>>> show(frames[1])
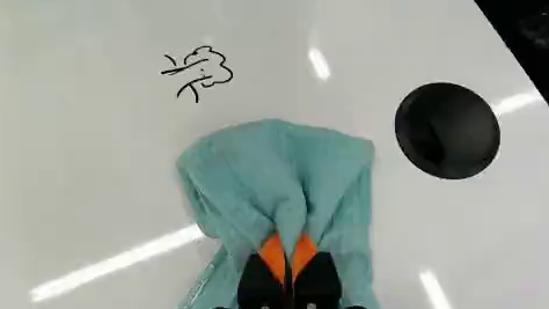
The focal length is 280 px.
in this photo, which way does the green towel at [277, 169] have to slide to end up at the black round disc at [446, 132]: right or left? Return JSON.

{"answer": "right"}

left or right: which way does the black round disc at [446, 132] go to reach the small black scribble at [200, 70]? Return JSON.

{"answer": "left"}

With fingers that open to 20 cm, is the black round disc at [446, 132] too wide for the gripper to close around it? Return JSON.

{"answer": false}

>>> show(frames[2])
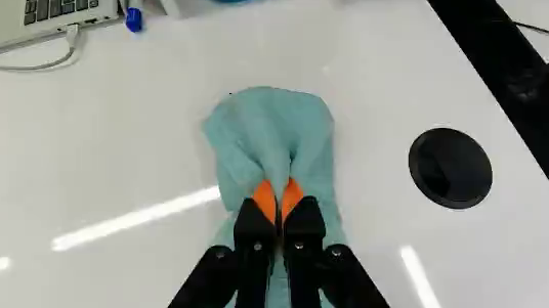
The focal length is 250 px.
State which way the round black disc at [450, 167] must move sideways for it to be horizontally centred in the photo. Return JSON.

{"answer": "left"}

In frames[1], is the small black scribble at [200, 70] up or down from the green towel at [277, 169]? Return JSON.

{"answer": "up"}

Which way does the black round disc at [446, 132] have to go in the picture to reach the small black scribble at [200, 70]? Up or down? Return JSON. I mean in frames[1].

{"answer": "up"}

